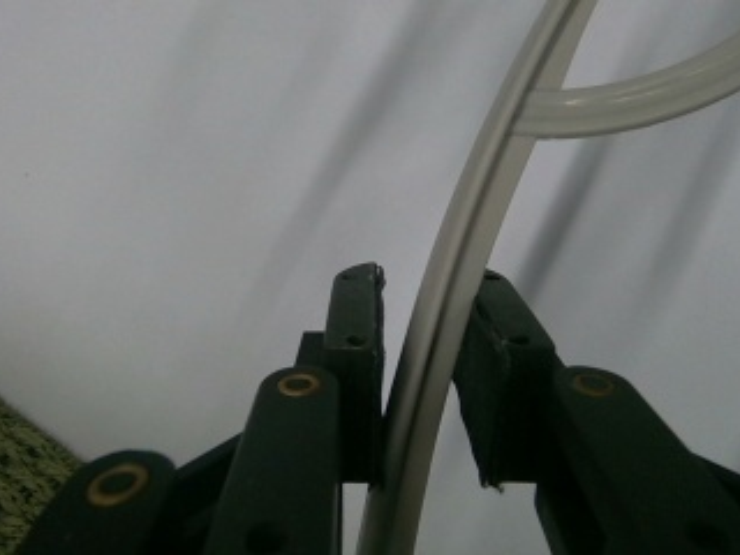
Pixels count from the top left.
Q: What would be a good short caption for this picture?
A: Gripper closing around a curved bar
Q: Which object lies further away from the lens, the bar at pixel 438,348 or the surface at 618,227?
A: Looks like the surface at 618,227.
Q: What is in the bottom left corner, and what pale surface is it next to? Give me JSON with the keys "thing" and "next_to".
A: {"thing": "a patch of textured, yellow-green and dark material", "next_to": "a plain whitish surface with soft shadows"}
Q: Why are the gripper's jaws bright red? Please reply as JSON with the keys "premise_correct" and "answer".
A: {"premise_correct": false, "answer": "The gripper's jaws aren't bright red; they are a dark, nearly black colour."}
